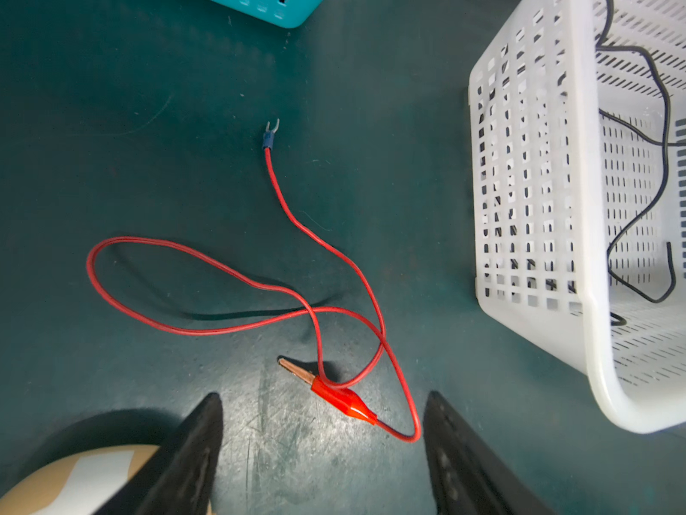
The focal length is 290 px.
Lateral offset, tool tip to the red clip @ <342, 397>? 1.5 centimeters right
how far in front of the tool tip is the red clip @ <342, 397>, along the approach 6.0 centimeters
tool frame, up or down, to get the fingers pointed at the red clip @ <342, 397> down
